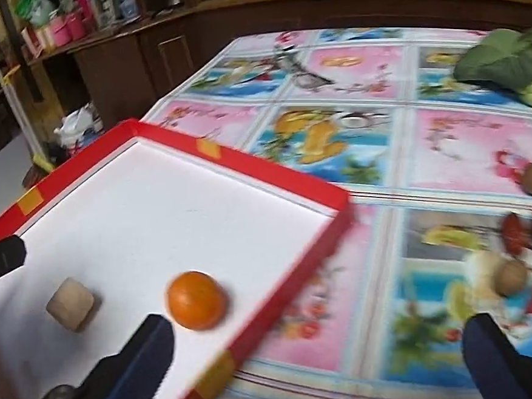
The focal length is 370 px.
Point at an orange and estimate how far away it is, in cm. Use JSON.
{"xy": [194, 299], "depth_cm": 17.7}
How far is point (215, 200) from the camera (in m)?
0.265
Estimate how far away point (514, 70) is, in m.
0.321
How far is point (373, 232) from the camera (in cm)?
23.5
